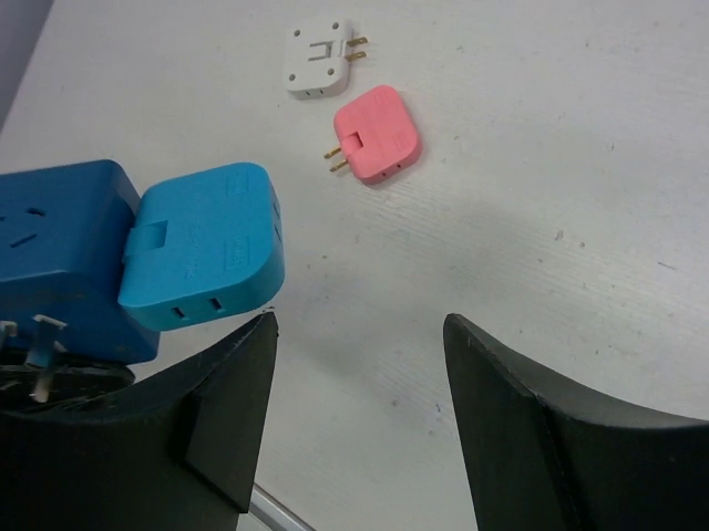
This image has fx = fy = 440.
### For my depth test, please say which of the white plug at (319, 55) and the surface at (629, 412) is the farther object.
white plug at (319, 55)

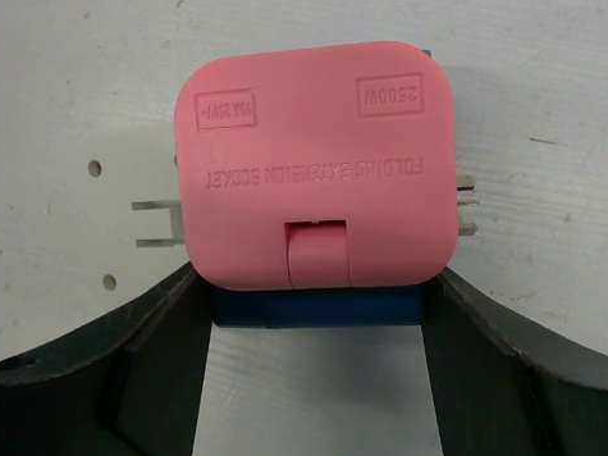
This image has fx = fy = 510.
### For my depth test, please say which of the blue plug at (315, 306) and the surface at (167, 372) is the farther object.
blue plug at (315, 306)

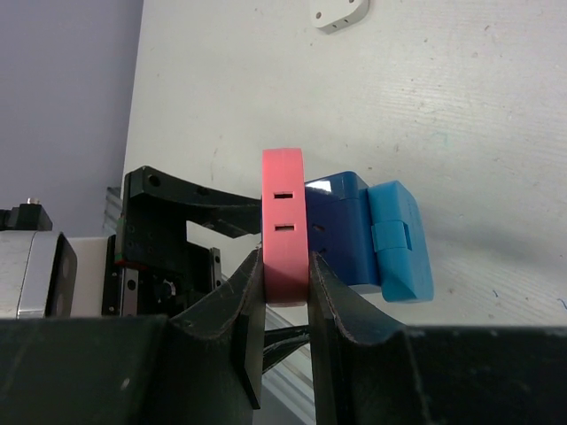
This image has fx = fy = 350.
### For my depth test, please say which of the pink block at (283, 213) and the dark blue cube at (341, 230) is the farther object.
dark blue cube

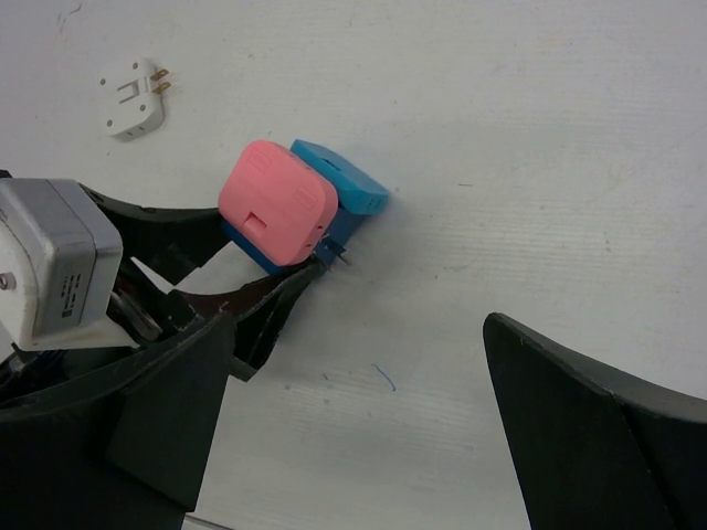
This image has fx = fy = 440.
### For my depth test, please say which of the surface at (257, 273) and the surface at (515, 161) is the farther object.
surface at (257, 273)

